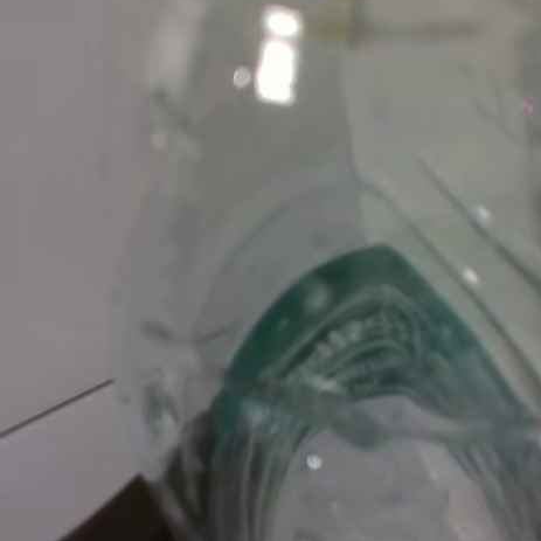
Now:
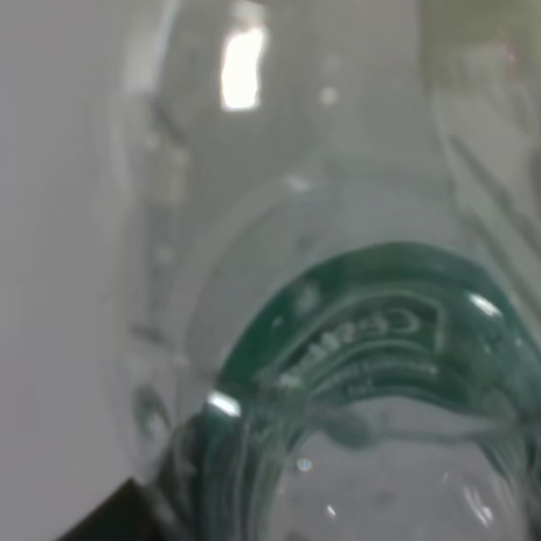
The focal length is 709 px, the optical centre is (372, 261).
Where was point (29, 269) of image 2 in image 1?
out of view
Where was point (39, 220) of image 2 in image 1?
out of view
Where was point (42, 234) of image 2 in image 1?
out of view
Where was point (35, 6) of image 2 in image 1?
out of view
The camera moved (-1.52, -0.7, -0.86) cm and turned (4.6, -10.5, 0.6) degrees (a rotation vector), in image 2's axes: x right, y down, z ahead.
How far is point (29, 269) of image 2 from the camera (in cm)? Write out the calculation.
Match in image 1: out of view, so can't triangulate
Depth by eye ≈ 28.3 cm
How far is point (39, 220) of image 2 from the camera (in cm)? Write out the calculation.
Match in image 1: out of view, so can't triangulate
Depth by eye ≈ 28.3 cm
